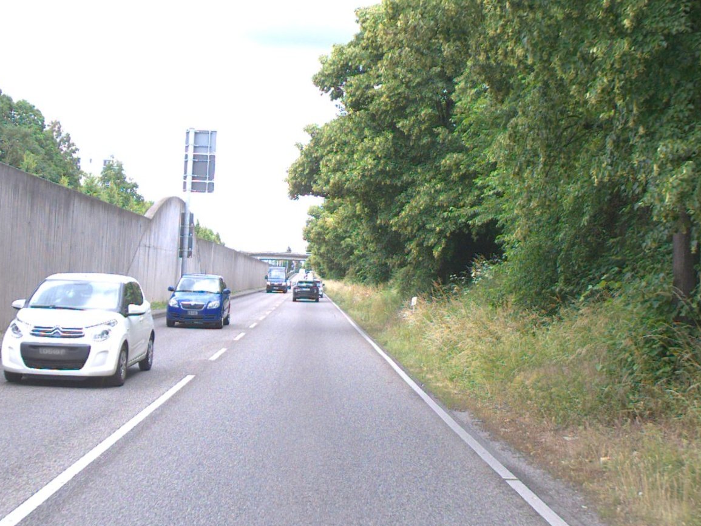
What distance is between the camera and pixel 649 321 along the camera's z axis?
34.6ft

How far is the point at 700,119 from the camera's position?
8773mm

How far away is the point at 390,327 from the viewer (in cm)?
3116

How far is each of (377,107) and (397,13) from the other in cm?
1851

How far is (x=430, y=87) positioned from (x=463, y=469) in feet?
71.2

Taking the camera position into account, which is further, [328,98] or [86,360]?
[328,98]

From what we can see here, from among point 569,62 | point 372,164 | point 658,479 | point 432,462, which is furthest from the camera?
point 372,164

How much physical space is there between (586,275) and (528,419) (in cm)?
736

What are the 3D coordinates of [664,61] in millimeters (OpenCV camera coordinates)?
(2843, -1739, 8999)

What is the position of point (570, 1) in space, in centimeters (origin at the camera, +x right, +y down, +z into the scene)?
(198, -224, 888)

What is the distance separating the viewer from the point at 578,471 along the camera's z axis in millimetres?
7777

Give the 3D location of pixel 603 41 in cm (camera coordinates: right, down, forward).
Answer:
(218, -182, 854)

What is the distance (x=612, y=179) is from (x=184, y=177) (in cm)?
3807

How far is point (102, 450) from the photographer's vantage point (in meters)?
8.45

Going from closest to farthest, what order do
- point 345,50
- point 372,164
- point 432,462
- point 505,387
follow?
point 432,462 < point 505,387 < point 372,164 < point 345,50

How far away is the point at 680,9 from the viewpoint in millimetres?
8733

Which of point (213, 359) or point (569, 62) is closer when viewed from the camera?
point (569, 62)

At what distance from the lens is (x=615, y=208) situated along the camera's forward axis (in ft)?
59.0

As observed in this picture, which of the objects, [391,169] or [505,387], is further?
[391,169]

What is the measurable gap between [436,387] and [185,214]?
111ft

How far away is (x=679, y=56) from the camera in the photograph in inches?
350

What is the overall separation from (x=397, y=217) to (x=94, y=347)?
16.8 meters

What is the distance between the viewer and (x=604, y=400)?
1069cm
